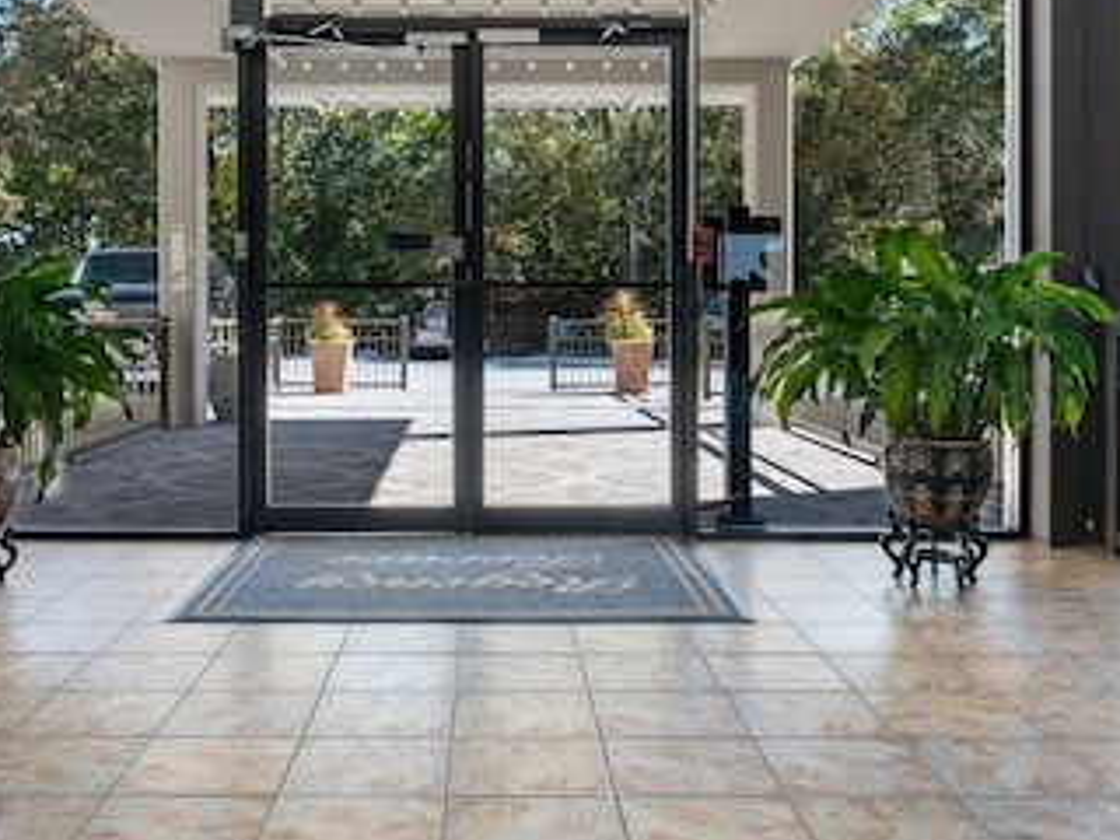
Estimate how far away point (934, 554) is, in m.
5.17
